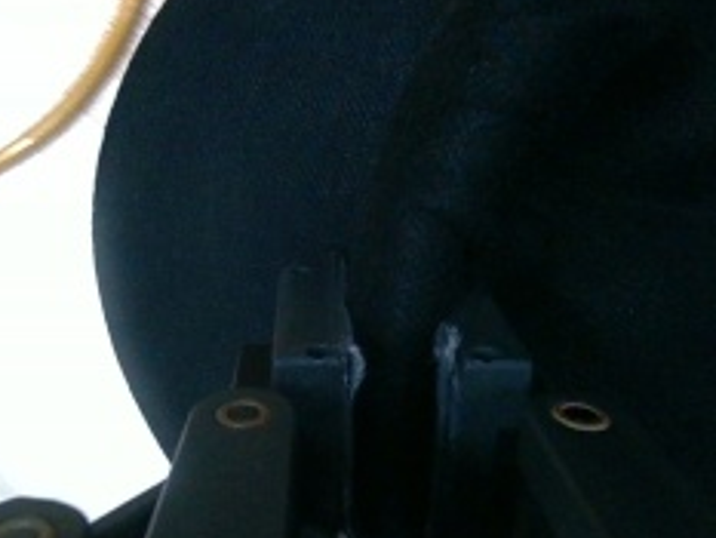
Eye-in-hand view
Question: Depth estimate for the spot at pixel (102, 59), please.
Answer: In this image, the depth of the spot at pixel (102, 59) is roughly 17.7 centimeters.

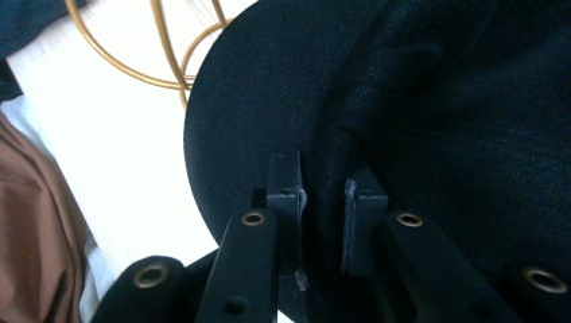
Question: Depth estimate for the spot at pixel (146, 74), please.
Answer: In this image, the depth of the spot at pixel (146, 74) is roughly 35.9 centimeters.

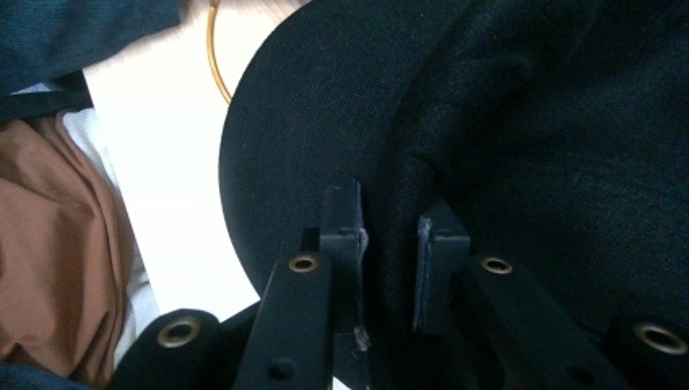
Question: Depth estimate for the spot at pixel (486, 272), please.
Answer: In this image, the depth of the spot at pixel (486, 272) is roughly 7.0 centimeters.

